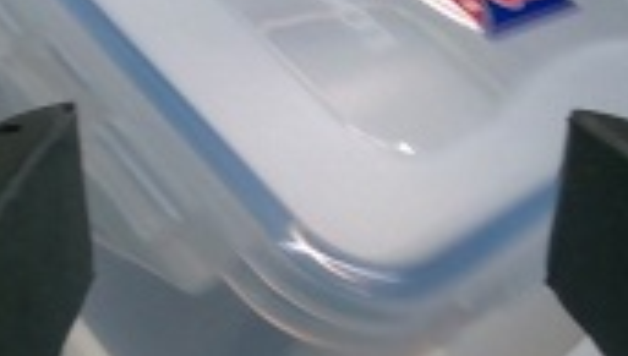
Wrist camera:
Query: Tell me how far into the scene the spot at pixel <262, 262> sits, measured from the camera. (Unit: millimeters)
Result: approximately 106 mm
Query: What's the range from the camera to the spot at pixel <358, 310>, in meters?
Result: approximately 0.11 m
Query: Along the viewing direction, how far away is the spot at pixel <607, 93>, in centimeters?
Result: approximately 17 cm
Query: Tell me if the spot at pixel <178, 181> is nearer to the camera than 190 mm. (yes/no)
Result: yes
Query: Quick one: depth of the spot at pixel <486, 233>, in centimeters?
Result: approximately 11 cm
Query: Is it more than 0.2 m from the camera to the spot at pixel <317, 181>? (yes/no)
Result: no
